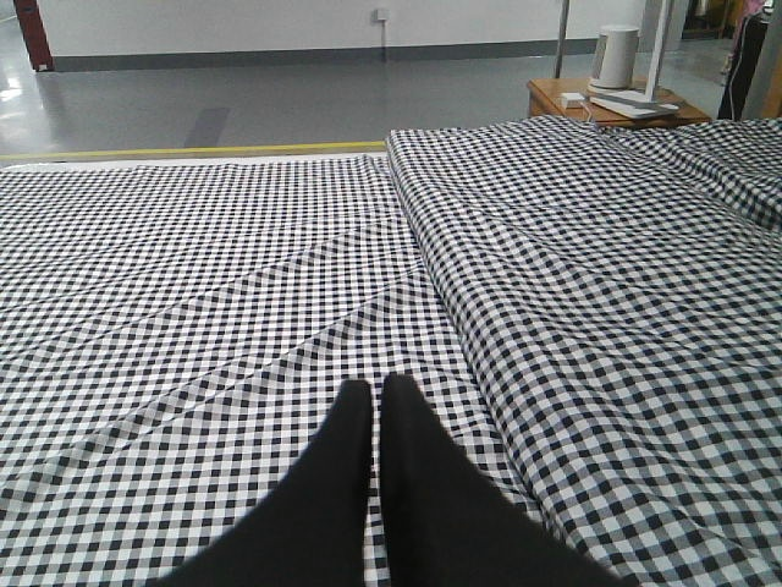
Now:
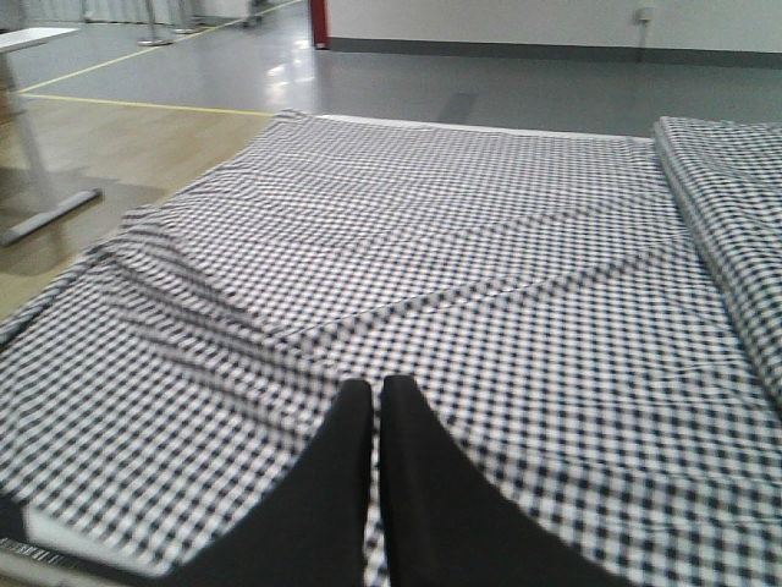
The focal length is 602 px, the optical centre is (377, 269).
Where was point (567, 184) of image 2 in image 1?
[302, 220]
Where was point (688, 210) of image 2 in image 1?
[420, 239]
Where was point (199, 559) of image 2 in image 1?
on the gripper
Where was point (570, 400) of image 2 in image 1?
hidden
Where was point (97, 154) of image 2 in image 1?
out of view
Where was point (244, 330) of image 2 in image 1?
out of view
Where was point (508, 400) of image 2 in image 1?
hidden
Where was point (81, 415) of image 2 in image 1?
out of view
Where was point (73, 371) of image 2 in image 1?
out of view
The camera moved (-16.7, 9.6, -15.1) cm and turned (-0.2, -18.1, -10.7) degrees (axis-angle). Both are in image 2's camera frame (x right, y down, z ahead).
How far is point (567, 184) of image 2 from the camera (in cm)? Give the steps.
Same point in image 1: (302, 220)
Lens distortion: small
With the camera's turn undone = (302, 220) rotated by (0.2, 18.1, 10.7) degrees = (504, 222)
Disparity in x = 504 − 567 = -63 px
Pixels from centre = 504 − 377 = 127 px
Depth = (focal length × move right − pixels from centre × move ahead) / disparity = (602 × (-16.7) − 127 × (-15.1)) / (-63) = (-10053.4 − (-1917.7)) / (-63) = -8135.7 / (-63) = 129.1 cm
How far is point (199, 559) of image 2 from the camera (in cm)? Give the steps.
Same point in image 1: it moves with the camera, so can't triangulate
Estimated depth ≈ 6.1 cm
